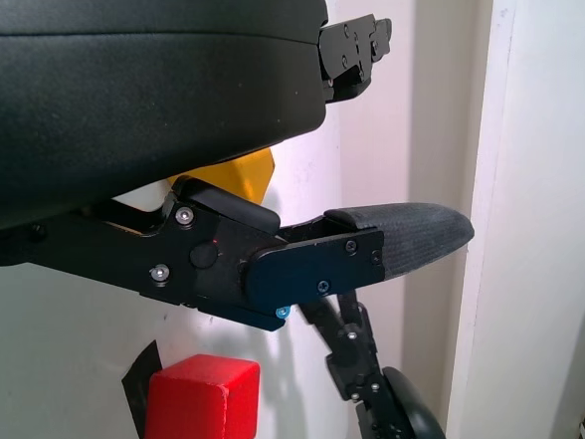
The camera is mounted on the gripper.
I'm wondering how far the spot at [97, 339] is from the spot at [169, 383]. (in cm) 4.5 centimetres
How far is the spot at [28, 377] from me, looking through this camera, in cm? 14.0 centimetres
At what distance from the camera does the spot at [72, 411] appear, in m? 0.158 metres
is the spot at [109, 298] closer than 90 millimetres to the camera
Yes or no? No
